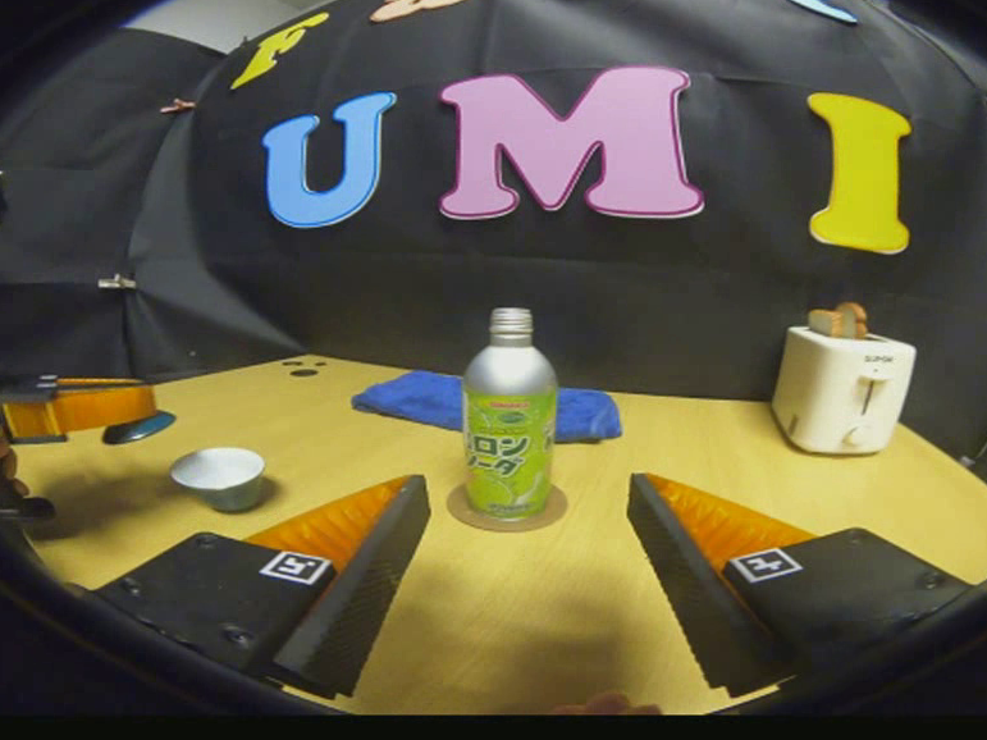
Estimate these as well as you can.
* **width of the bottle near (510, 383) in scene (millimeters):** 63
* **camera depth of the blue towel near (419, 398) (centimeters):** 52
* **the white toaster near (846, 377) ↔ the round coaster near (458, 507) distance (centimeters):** 41
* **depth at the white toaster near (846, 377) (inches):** 13
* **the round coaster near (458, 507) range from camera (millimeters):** 297
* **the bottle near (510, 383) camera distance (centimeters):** 26
